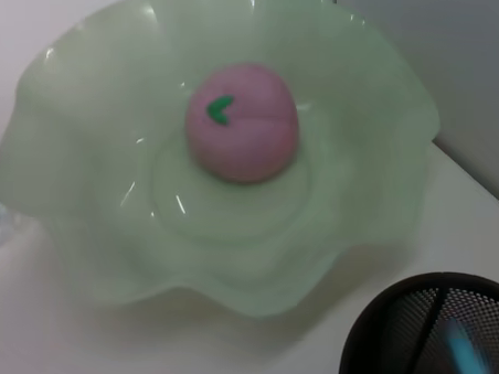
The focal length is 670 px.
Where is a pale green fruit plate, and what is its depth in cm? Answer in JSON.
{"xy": [95, 163], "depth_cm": 35.7}
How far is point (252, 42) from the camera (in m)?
0.408
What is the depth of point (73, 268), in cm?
29.9
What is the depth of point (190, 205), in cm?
36.5
